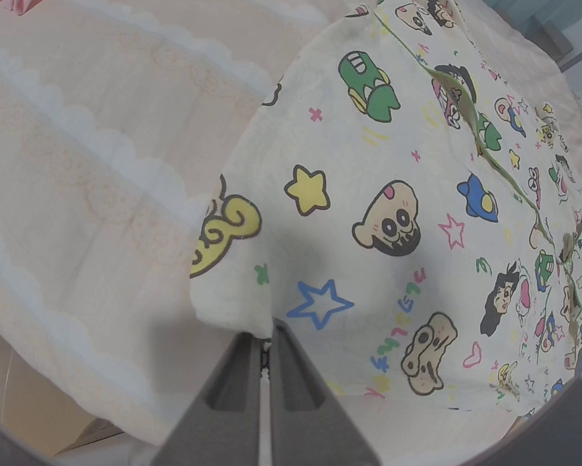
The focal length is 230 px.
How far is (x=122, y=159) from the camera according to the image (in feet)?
0.258

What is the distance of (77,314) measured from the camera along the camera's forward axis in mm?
67

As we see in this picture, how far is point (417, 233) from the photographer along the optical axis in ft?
0.358

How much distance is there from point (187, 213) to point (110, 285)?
4.3 cm

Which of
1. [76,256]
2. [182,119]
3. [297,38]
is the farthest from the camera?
[297,38]

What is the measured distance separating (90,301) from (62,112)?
0.094m

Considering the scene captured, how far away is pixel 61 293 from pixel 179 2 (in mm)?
187

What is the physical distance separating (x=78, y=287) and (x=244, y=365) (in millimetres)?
73

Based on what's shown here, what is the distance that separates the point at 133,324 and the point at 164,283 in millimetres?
21

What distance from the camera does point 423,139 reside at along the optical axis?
0.120 meters

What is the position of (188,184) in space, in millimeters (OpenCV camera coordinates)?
(-43, -20, 87)

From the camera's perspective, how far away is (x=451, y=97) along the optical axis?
145 mm

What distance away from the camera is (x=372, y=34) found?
11.8 centimetres

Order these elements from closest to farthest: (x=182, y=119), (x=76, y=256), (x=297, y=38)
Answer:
1. (x=76, y=256)
2. (x=182, y=119)
3. (x=297, y=38)

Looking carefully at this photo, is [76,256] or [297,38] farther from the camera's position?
[297,38]

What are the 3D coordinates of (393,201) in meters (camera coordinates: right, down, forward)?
(0.050, -0.014, 0.105)

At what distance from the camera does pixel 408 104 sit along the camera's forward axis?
0.119m

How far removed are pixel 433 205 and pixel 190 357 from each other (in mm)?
138

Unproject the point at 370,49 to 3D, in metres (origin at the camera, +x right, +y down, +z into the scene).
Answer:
(0.055, -0.113, 0.113)

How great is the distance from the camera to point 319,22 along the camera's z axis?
0.400 ft

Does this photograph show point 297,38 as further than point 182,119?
Yes

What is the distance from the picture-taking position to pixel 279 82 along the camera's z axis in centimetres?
9.7
